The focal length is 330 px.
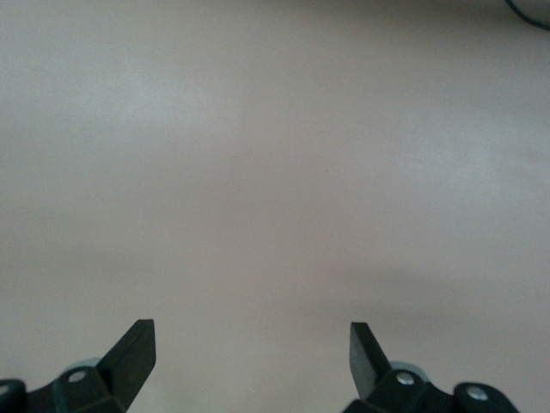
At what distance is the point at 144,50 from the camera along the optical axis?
1.819 ft

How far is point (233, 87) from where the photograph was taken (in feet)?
1.840

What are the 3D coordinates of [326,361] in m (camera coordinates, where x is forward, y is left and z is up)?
(0.619, -0.092, -0.288)

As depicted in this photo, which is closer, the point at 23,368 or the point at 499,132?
the point at 499,132

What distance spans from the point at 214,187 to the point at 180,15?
0.289 m

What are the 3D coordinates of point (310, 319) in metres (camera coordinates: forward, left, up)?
(0.610, -0.062, -0.205)

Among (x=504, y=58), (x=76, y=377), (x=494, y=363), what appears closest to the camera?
(x=76, y=377)

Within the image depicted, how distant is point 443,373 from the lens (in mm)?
620

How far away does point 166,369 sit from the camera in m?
0.624

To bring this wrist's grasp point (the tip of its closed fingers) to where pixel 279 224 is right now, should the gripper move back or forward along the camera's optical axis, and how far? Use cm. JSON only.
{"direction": "forward", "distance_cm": 42.5}

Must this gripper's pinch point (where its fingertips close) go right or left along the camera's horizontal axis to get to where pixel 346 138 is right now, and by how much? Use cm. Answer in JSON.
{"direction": "right", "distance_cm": 13.0}

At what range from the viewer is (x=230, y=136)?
1.873 feet

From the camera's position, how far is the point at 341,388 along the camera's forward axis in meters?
0.625

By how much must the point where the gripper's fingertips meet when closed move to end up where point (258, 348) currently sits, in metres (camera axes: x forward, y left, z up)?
(0.454, 0.024, -0.203)

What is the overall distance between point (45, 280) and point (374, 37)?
720 mm

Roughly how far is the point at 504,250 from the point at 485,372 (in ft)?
0.773

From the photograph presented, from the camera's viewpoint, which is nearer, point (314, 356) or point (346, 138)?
point (346, 138)

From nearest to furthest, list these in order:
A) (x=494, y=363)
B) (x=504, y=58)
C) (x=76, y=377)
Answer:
(x=76, y=377) < (x=504, y=58) < (x=494, y=363)

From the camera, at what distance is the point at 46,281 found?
0.605 metres

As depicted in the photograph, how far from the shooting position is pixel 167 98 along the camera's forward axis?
564 mm

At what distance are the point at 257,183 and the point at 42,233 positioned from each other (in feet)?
1.308

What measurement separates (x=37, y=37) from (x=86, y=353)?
1.854ft

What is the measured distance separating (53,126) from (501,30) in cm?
77.5

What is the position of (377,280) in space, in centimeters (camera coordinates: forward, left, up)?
(59.9, -18.2, -13.0)

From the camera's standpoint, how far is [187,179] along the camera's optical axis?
22.84 inches

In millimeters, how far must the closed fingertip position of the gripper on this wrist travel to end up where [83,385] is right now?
79

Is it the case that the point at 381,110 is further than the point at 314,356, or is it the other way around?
the point at 314,356
